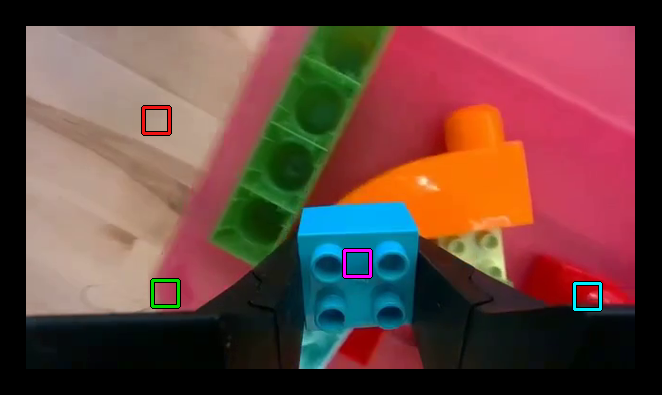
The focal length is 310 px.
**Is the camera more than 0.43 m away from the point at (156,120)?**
Nope

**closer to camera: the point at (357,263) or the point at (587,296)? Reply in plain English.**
The point at (357,263), it seems.

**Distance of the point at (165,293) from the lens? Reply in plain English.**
Somewhere near 0.192 m.

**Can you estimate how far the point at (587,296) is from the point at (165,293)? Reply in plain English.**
I'd say 0.232 m.

